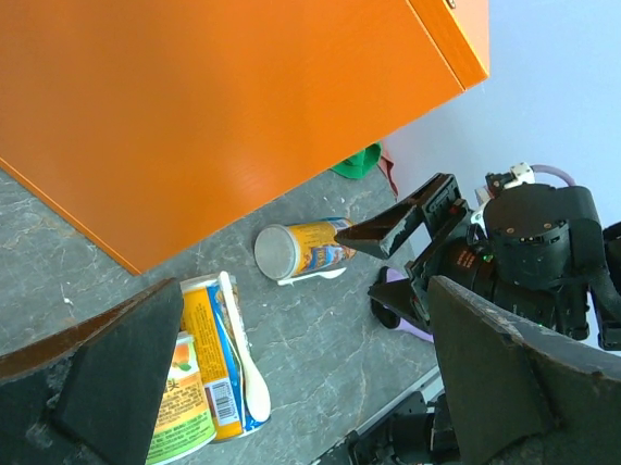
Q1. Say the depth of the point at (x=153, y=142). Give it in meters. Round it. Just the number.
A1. 0.28

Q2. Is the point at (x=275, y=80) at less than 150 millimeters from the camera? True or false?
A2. False.

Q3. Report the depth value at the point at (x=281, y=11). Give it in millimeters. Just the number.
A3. 202

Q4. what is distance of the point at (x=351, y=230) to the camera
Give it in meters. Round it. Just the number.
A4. 0.42

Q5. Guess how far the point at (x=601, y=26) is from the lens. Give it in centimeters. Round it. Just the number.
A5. 66

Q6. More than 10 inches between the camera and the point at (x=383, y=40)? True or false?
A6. False.

